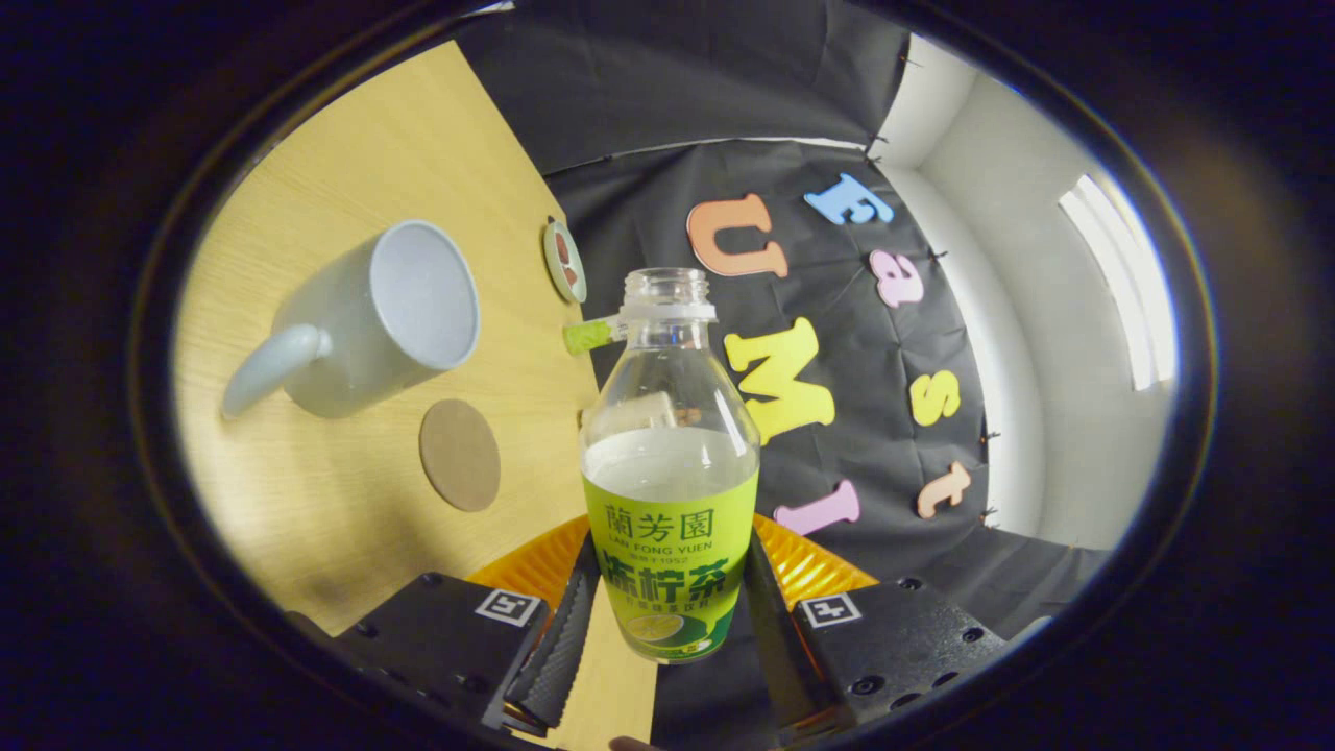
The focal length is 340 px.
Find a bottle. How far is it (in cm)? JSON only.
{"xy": [670, 436], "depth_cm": 9.6}
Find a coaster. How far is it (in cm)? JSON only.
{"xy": [461, 455], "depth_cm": 21.8}
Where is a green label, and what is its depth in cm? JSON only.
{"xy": [670, 546], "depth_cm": 9.2}
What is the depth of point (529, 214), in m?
0.52
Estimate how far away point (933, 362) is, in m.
0.89
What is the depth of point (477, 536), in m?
0.20
